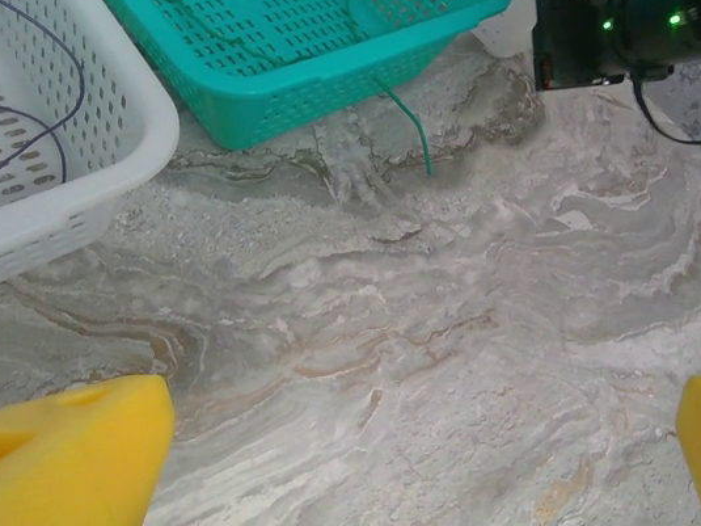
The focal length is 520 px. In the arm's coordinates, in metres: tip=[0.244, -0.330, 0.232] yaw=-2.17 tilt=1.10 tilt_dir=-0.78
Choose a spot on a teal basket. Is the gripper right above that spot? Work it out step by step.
Teal basket: at (277, 8)
Going straight down, the gripper lands at: (281, 516)
Offset right in the picture: about -0.065 m
Offset up in the picture: about 0.375 m
Picture right, in the arm's axes = (cos(yaw), sin(yaw)) = (cos(-2.17), sin(-2.17)) = (-0.564, -0.826)
Picture up, in the arm's axes = (-sin(yaw), cos(yaw)) = (0.826, -0.564)
Move = offset right * picture right + offset up * picture up = -0.065 * (-0.564, -0.826) + 0.375 * (0.826, -0.564) = (0.346, -0.158) m
Goal = tip + move = (0.244, -0.330) + (0.346, -0.158) = (0.590, -0.488) m
Length of the move = sqrt(0.346^2 + (-0.158)^2) = 0.380 m
Lined up (within 0.02 m)? 0.380 >= 0.02, so no
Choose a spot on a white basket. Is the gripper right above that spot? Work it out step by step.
White basket: at (119, 139)
Going straight down, the gripper lands at: (281, 516)
Offset right in the picture: about -0.114 m
Offset up in the picture: about 0.155 m
Picture right, in the arm's axes = (cos(yaw), sin(yaw)) = (cos(-2.17), sin(-2.17)) = (-0.564, -0.826)
Picture up, in the arm's axes = (-sin(yaw), cos(yaw)) = (0.826, -0.564)
Move = offset right * picture right + offset up * picture up = -0.114 * (-0.564, -0.826) + 0.155 * (0.826, -0.564) = (0.192, 0.007) m
Goal = tip + move = (0.244, -0.330) + (0.192, 0.007) = (0.436, -0.323) m
Length of the move = sqrt(0.192^2 + 0.007^2) = 0.192 m
Lined up (within 0.02 m)? 0.192 >= 0.02, so no
